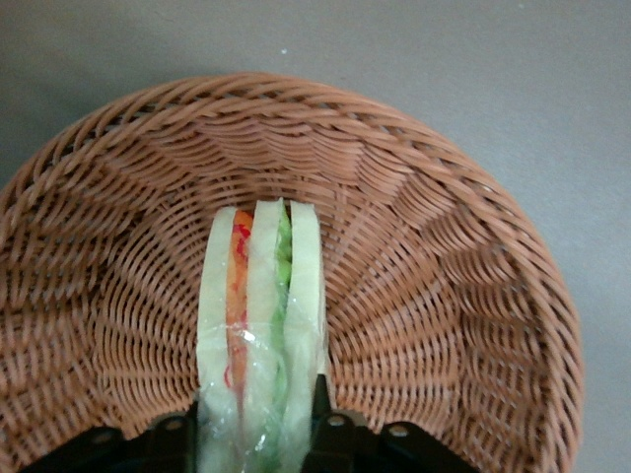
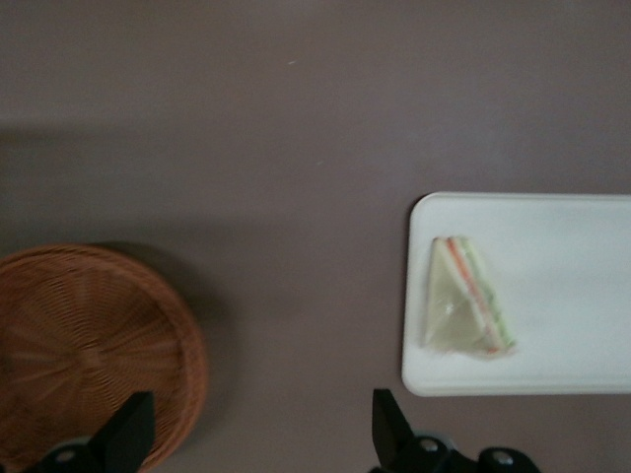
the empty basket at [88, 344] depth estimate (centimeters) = 46.5
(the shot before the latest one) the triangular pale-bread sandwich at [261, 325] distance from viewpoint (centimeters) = 13.8
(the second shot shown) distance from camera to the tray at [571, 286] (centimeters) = 49.5
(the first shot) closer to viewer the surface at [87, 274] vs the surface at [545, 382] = surface at [545, 382]
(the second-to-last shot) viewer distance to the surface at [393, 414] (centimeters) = 21.5
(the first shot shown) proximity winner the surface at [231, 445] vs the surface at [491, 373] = surface at [231, 445]
